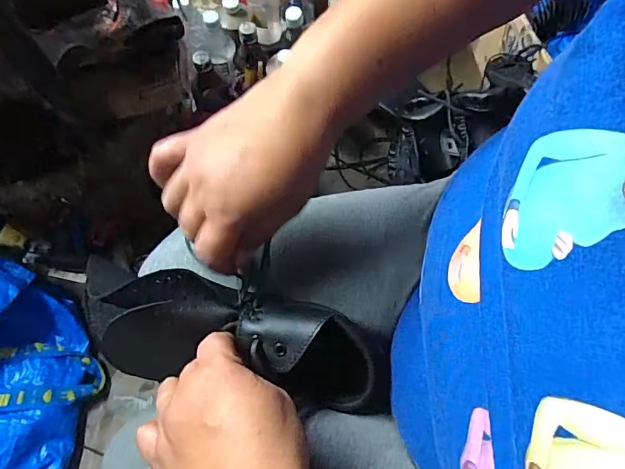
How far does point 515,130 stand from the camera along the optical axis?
20.2cm

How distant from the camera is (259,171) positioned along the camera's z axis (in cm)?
25.8

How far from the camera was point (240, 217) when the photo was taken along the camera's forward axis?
26.7cm

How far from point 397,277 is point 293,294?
81 millimetres

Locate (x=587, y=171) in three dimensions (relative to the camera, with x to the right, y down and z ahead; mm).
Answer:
(97, -22, 157)

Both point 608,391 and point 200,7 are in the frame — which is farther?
point 200,7

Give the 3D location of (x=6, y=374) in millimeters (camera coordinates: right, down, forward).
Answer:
(-451, 207, 654)

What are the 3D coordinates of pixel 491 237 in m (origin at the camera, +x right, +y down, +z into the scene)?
(0.084, 0.001, 0.208)

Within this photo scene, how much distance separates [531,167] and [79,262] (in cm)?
79.1

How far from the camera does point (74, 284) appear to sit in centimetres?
78.8

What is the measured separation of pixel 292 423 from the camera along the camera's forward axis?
0.24 meters

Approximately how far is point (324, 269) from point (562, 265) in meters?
0.20

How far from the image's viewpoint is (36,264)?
75.7cm

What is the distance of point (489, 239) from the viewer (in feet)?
0.69

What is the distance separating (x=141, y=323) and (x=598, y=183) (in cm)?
27.7

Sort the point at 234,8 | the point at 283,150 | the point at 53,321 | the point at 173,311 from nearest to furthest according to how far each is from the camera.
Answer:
the point at 283,150
the point at 173,311
the point at 53,321
the point at 234,8

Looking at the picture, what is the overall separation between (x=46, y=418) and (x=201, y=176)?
585 millimetres

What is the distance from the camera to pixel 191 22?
0.75 metres

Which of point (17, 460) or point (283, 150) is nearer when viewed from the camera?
point (283, 150)

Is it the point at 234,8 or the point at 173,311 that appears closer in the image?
the point at 173,311

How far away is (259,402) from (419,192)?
0.714 feet

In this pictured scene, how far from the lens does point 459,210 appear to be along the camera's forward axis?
0.25 meters

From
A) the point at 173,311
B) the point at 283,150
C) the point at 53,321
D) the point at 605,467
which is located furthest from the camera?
the point at 53,321
